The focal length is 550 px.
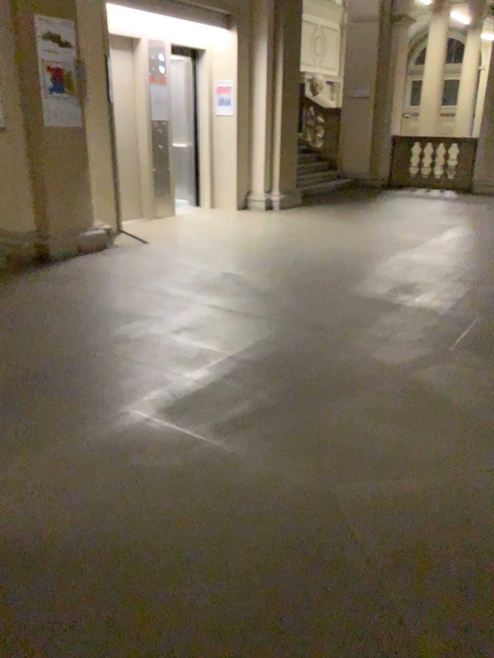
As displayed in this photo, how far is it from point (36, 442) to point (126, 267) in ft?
9.46

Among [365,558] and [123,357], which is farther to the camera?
[123,357]

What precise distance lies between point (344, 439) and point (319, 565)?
727 mm

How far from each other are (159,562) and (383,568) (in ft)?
2.20

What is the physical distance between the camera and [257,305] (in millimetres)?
3969

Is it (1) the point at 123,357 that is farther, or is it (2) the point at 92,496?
(1) the point at 123,357

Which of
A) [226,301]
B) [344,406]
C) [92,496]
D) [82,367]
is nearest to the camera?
[92,496]

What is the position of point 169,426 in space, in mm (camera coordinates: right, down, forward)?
(-331, 457, 2406)

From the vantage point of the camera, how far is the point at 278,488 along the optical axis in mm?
2010

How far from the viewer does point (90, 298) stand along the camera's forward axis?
411 cm

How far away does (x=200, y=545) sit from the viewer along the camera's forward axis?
1.73 meters

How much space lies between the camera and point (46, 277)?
4.69 metres

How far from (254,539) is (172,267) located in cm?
349

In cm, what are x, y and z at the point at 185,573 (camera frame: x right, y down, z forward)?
(-18, 74, 162)

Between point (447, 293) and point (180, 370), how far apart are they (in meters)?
2.41

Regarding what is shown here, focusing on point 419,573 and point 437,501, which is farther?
point 437,501

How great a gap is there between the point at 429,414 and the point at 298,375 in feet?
2.26

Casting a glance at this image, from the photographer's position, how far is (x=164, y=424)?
2426 millimetres

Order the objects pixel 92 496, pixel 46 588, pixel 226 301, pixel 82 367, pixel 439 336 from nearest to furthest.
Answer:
pixel 46 588 < pixel 92 496 < pixel 82 367 < pixel 439 336 < pixel 226 301

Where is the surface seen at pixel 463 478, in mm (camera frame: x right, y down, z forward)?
(821, 591, 2088)

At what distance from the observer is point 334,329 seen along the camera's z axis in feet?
11.6

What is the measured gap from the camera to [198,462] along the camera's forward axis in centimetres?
215

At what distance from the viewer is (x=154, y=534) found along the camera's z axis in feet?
5.81
